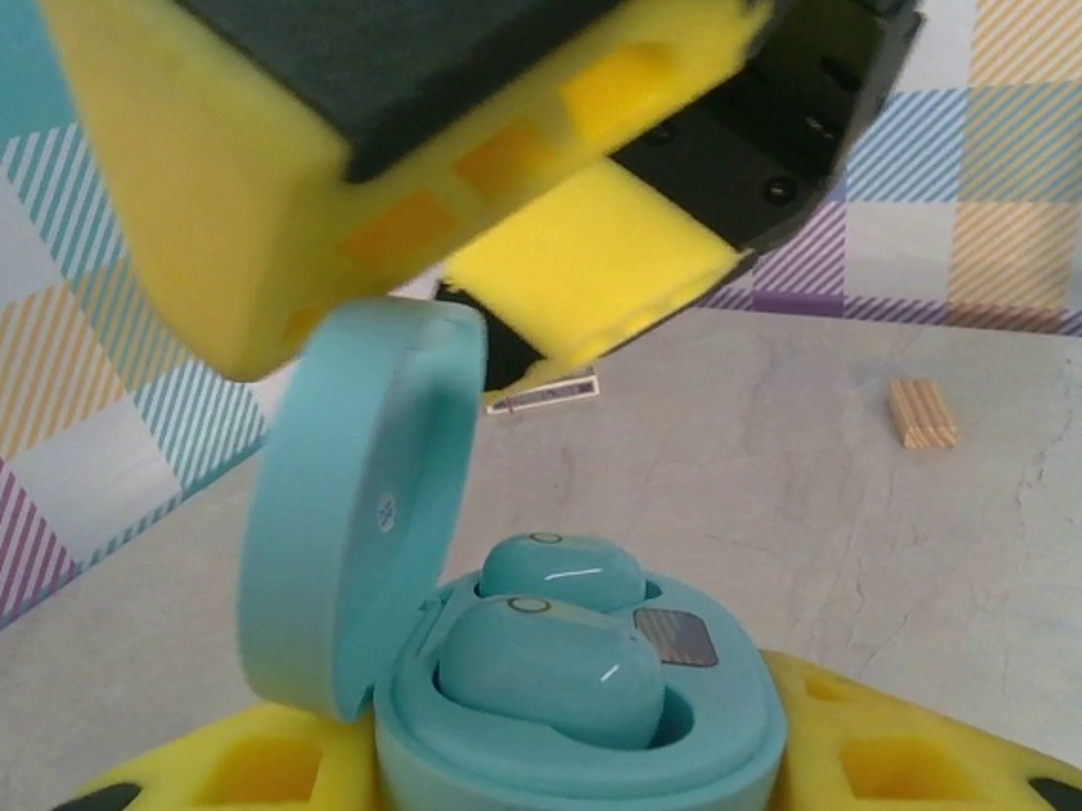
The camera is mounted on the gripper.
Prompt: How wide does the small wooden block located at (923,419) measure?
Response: 0.034 metres

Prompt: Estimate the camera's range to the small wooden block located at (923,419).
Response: 0.463 metres

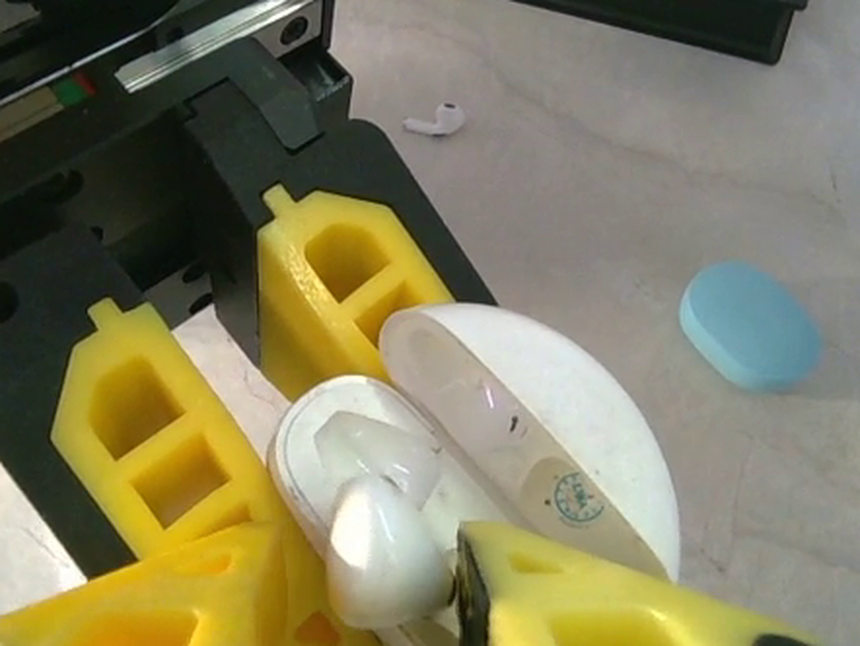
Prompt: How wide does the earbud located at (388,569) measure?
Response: 0.013 metres

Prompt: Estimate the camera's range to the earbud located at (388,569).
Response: 0.085 metres

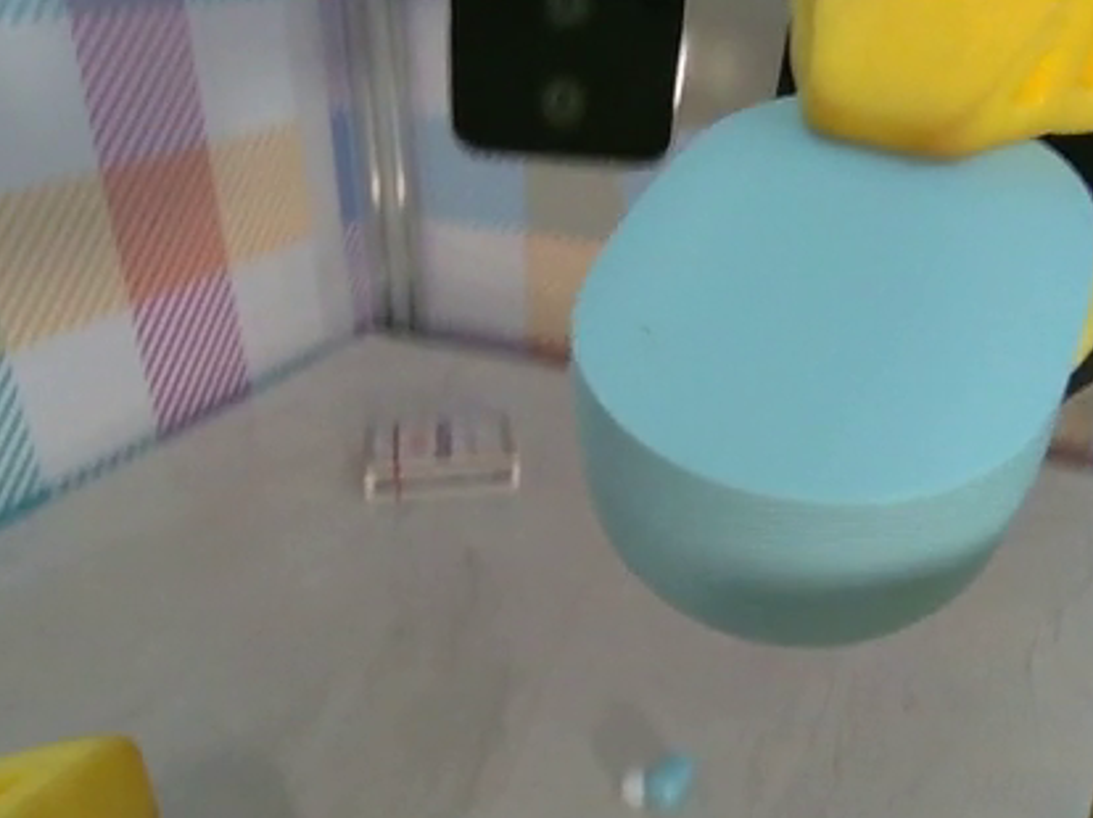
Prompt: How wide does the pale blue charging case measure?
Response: 0.036 metres

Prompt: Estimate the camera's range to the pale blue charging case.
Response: 0.079 metres

